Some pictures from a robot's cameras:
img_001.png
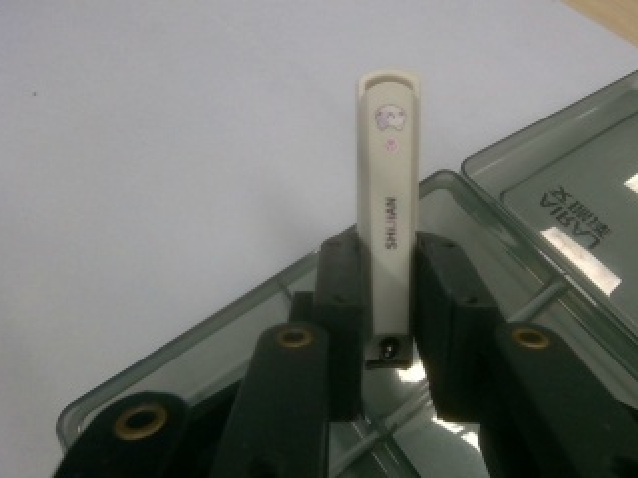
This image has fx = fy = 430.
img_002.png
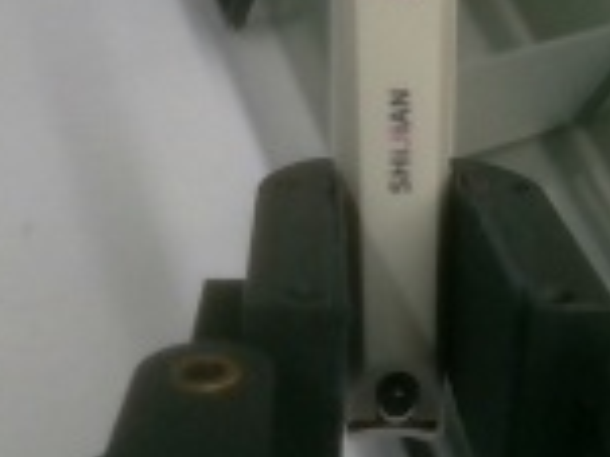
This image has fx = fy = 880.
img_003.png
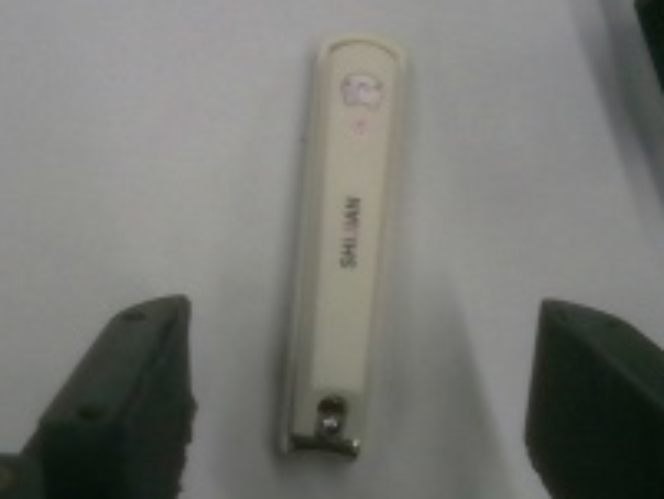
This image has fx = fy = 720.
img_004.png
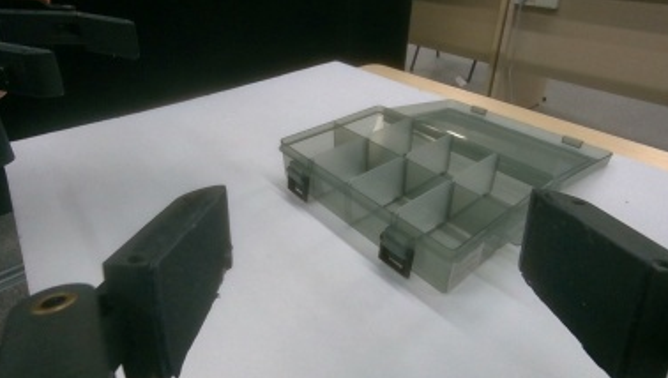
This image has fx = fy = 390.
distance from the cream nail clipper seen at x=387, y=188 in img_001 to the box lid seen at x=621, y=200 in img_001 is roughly 135 mm
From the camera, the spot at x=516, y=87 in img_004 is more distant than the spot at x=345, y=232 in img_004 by 1501 mm.
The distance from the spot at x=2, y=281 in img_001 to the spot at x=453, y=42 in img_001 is 236 mm.
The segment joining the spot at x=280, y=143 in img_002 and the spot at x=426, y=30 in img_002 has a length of 118 mm.
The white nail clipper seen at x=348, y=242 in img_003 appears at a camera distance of 117 mm.
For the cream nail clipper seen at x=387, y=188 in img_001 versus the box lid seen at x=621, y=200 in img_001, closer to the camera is the cream nail clipper.
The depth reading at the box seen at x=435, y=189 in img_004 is 278 mm.
